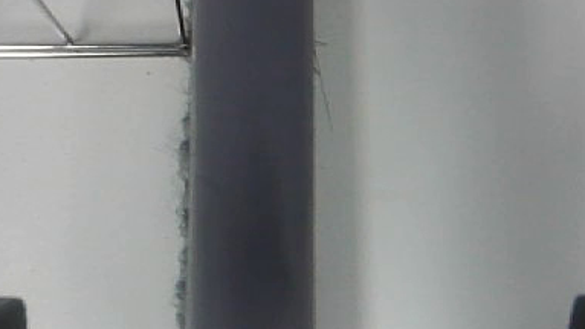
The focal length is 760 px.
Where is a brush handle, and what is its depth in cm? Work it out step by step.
Pixel: (252, 208)
Opposite edges: (192, 177), (312, 177)
Size in the image = 312 − 192 = 120 px
True size ≈ 2.8 cm
Distance from the camera = focal length × true size / size in the image = 760 × 2.8 / 120 = 17.7 cm
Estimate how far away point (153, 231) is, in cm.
27.2
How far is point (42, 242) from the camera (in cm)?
26.7
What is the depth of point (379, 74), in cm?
28.2
